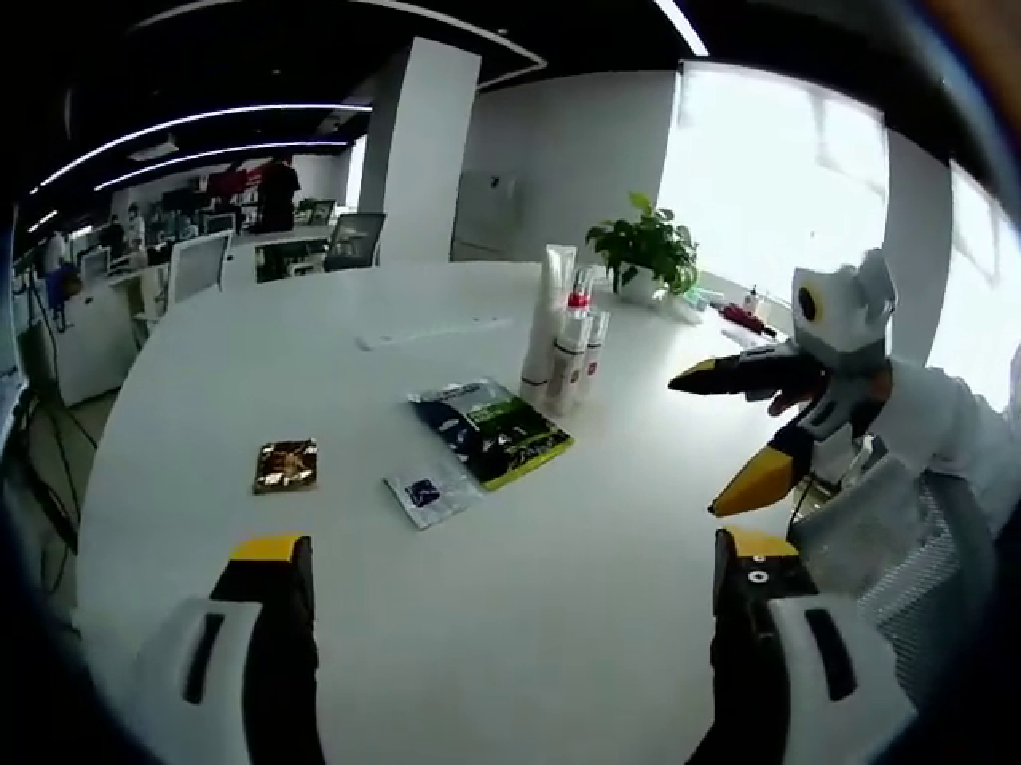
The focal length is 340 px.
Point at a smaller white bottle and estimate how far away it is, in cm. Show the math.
Position in the image: (571, 341)
Opposite edges: (558, 414), (576, 312)
Size in pixels = sqrt((576 - 558)^2 + (414 - 312)^2) = 104 px
Real size: about 11.9 cm
Depth = focal length * real size / size in pixels = 340 * 11.9 / 104 = 38.9 cm
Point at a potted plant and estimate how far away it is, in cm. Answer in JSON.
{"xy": [650, 251], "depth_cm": 93.8}
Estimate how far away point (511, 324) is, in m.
0.650
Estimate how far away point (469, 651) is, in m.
0.153
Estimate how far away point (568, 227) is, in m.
2.748
